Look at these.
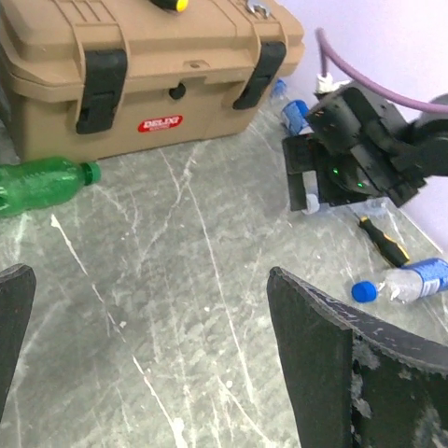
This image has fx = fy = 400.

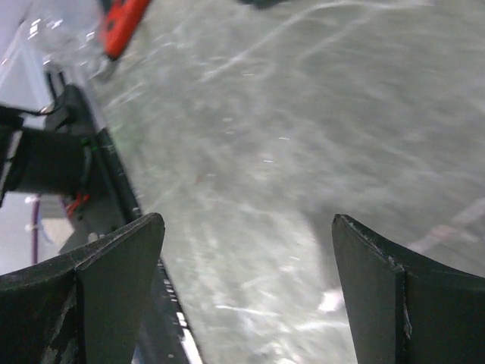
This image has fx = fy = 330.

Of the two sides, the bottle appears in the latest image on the left.
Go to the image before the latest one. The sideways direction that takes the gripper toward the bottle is left.
